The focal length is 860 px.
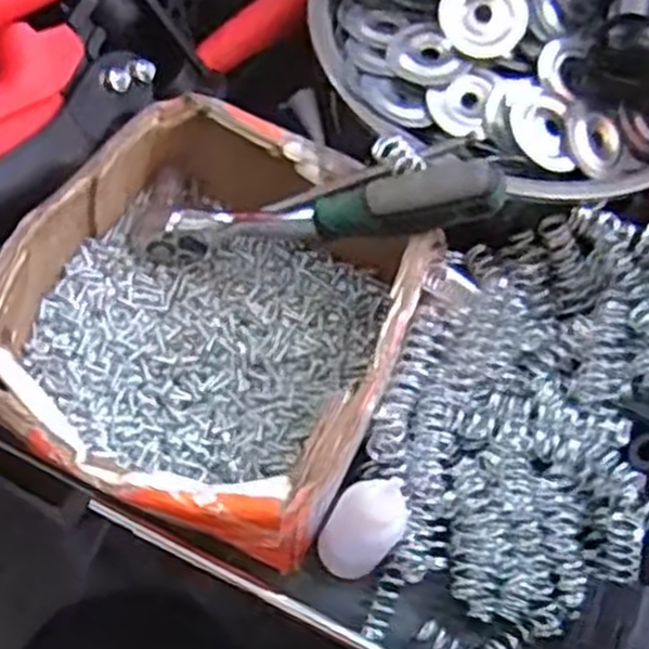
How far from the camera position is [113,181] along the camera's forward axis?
35.0 centimetres

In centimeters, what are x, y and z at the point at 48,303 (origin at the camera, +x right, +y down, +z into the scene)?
(-11.2, -0.8, 34.1)

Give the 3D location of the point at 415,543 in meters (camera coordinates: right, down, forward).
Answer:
(0.034, 0.085, 0.331)

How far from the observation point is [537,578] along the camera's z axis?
0.325 meters

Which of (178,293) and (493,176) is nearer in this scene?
(493,176)

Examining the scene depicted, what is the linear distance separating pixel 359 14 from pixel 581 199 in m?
0.125

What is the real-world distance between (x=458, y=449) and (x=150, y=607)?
18.3cm

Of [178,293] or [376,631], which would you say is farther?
[178,293]

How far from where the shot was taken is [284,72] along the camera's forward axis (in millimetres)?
439

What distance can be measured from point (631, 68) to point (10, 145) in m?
0.237

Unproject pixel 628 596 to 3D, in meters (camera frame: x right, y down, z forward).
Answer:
(0.091, 0.082, 0.265)

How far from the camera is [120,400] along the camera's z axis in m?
0.338

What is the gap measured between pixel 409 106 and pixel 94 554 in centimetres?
49.8

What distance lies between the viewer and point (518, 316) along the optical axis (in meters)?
0.358

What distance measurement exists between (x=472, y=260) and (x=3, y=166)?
0.630 ft

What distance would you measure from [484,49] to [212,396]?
0.584 ft

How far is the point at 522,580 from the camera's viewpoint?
32.6 centimetres

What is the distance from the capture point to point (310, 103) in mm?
445

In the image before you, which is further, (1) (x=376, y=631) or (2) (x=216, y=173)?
(2) (x=216, y=173)

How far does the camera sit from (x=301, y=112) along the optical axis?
1.468ft

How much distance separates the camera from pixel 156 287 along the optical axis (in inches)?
14.46
